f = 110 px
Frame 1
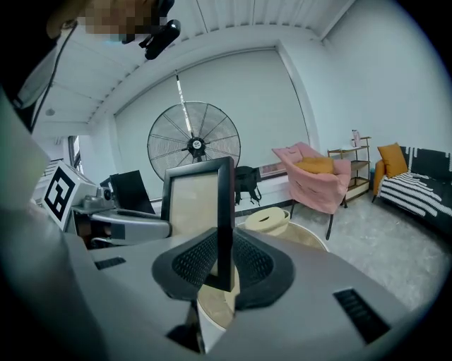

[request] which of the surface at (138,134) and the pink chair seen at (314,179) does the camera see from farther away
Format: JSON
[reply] {"value": "surface at (138,134)"}
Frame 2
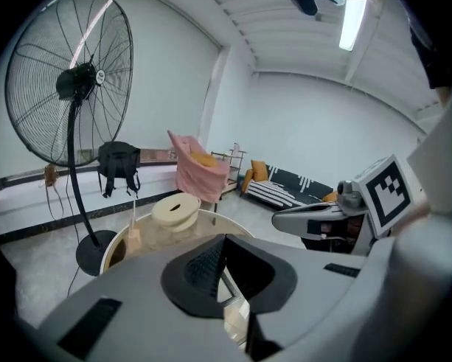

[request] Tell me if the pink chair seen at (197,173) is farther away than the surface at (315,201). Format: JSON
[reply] {"value": false}
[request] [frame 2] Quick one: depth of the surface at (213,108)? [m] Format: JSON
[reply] {"value_m": 1.5}
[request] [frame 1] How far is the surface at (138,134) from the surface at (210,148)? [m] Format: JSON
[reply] {"value_m": 1.8}
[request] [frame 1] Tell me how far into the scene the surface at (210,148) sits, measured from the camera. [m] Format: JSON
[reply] {"value_m": 0.9}
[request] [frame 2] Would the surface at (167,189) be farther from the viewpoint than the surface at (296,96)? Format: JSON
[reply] {"value": false}
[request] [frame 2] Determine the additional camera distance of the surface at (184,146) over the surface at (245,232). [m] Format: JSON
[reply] {"value_m": 0.7}
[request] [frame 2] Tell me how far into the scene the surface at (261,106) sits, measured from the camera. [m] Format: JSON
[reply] {"value_m": 2.1}
